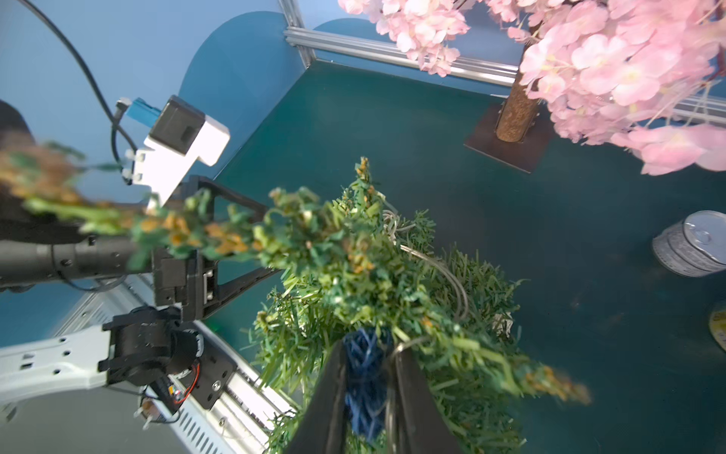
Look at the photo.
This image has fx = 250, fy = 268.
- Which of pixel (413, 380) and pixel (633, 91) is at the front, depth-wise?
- Pixel (413, 380) sits closer.
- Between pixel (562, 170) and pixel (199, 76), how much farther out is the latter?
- Something like 0.114m.
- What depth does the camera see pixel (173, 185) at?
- 0.201m.
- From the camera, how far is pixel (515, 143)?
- Approximately 0.558m.
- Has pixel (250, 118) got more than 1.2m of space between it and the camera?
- no
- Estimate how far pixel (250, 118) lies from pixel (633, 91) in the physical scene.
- Around 0.838m, point to point.
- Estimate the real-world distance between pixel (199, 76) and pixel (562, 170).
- Close to 0.850m.
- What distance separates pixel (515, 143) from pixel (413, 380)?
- About 0.618m apart.
